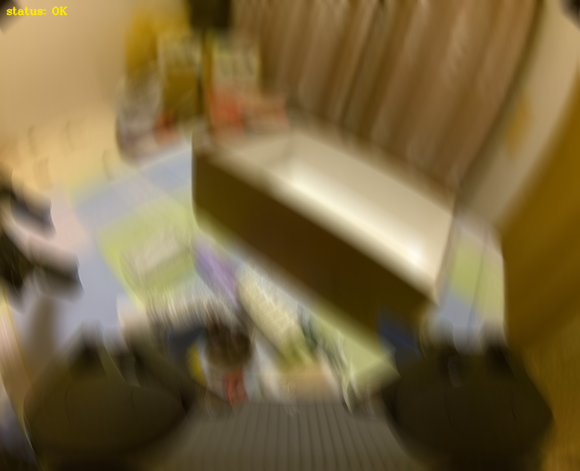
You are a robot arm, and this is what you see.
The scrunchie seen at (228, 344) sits 24.1 cm from the camera.
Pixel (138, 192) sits 40.9 cm from the camera.
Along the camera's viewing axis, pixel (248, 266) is 35.4 cm out.
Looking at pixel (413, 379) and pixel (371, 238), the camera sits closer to pixel (413, 379).
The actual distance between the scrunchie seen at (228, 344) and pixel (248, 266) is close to 13.2 cm.
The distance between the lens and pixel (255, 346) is 27.6 cm.
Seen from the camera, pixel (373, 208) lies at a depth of 48.2 cm.
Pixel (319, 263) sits 29.3 cm from the camera.
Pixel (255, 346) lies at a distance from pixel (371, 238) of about 27.2 cm.
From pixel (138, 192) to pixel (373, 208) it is 42.3 cm.
